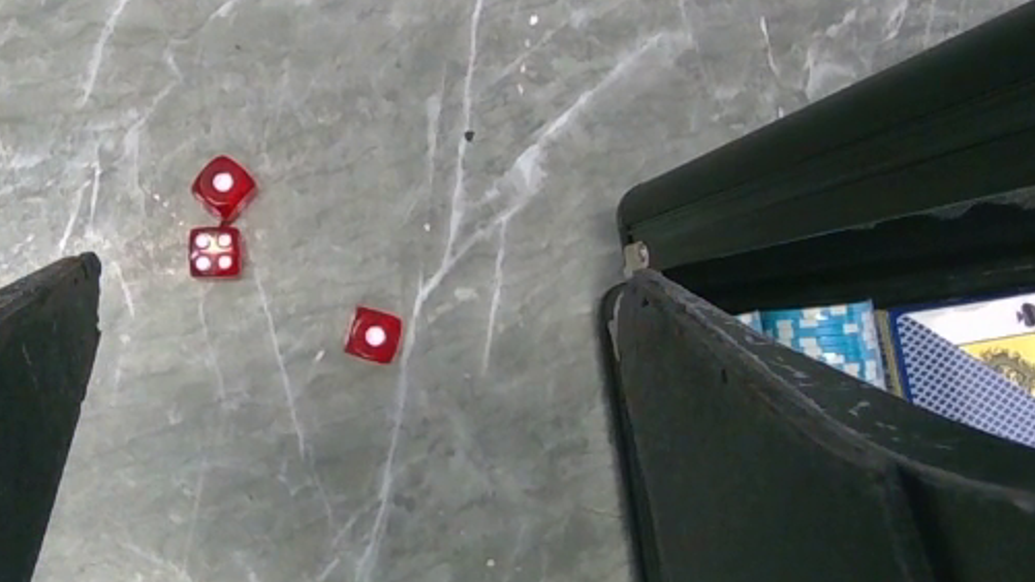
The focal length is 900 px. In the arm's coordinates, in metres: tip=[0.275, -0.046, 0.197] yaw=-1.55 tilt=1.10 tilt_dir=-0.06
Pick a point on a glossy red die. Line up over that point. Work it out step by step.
Glossy red die: at (372, 341)
Going straight down, the gripper lands at: (298, 323)
Offset right in the image ≈ 0.025 m
Offset up in the image ≈ -0.007 m
Image right, in the arm's axes = (cos(yaw), sin(yaw)) = (cos(-1.55), sin(-1.55)) = (0.021, -1.000)
Image up, in the arm's axes = (-sin(yaw), cos(yaw)) = (1.000, 0.021)
Move = offset right × image right + offset up × image up = 0.025 × (0.021, -1.000) + (-0.007) × (1.000, 0.021) = (-0.006, -0.025) m
Target = tip + move = (0.275, -0.046) + (-0.006, -0.025) = (0.269, -0.071) m
Length of the move = √((-0.006)² + (-0.025)²) = 0.026 m
Lined up to begin with (within 0.02 m)? 0.026 ≥ 0.02, so no
